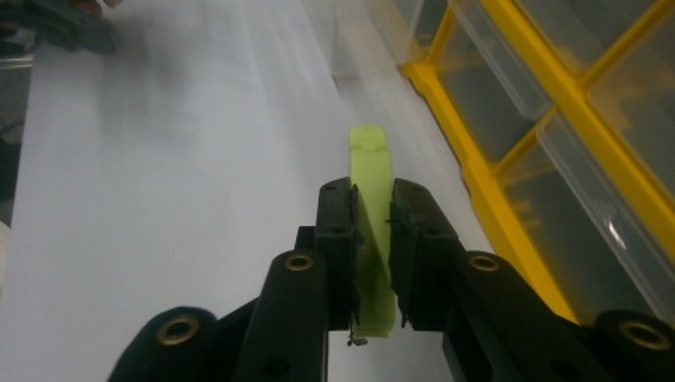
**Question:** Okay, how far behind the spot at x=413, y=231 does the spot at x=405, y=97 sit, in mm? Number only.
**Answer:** 250

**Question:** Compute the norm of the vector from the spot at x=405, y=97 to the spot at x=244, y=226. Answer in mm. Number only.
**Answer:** 189

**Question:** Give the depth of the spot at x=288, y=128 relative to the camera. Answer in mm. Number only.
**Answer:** 300

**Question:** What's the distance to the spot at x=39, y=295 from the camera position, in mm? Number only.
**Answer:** 223

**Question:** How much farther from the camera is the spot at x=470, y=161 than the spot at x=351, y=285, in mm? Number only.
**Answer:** 195

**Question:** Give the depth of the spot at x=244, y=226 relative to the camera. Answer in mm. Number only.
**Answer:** 256

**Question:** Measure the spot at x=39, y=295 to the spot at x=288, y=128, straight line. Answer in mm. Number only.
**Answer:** 210

